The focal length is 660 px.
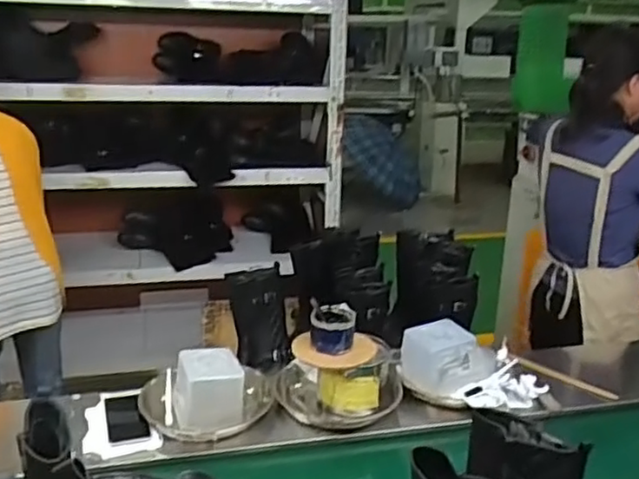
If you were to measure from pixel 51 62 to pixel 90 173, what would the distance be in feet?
1.418

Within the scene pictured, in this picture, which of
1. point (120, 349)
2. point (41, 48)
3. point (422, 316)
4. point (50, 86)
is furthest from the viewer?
point (120, 349)

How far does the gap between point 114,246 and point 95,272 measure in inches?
9.80

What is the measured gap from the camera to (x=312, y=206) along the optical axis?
2.741 meters

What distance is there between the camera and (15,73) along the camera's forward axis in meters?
2.262

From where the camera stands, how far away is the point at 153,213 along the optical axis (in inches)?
99.26

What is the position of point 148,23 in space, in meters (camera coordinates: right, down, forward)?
(-0.656, -0.825, 2.523)

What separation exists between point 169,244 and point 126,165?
0.342m

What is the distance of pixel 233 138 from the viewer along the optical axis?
231.1 centimetres

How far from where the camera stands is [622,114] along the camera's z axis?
1.490 metres

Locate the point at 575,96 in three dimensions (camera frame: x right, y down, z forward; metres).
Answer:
(0.602, -0.336, 1.553)

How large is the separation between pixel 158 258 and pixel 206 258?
17.8cm

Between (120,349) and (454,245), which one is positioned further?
(120,349)

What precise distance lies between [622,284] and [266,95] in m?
1.287

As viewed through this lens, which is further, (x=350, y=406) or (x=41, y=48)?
(x=41, y=48)

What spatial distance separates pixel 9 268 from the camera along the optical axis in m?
1.744

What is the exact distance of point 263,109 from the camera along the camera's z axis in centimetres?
250.2

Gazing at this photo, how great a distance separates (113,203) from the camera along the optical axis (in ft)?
8.354

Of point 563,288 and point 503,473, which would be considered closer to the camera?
point 503,473

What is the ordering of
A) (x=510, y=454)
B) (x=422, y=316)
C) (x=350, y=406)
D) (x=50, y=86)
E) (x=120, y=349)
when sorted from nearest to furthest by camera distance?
(x=510, y=454) → (x=350, y=406) → (x=422, y=316) → (x=50, y=86) → (x=120, y=349)

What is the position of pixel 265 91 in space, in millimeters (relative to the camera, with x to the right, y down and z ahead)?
(-186, -507, 2260)

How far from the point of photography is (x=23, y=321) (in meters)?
1.795

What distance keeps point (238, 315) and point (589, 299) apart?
894 millimetres
